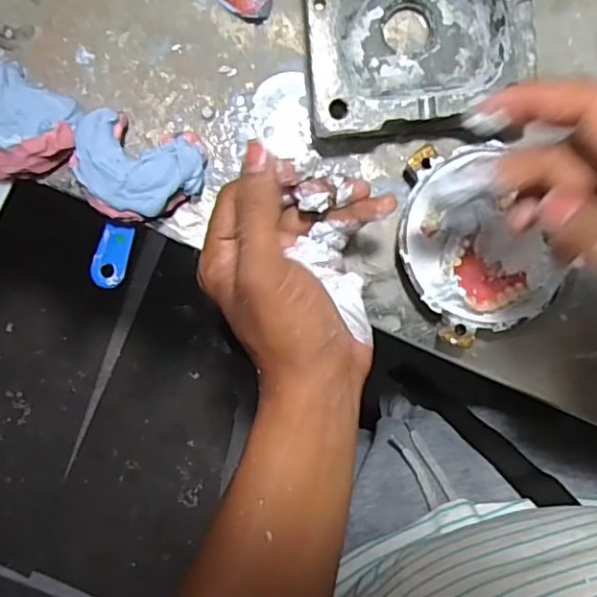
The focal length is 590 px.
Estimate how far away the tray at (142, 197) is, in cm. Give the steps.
Edges: (108, 108), (108, 288)
Real size ≈ 11.1 cm
Apparent size = 288 - 108 = 180 px
Depth = focal length · real size / apparent size = 590 · 11.1 / 180 = 36.4 cm
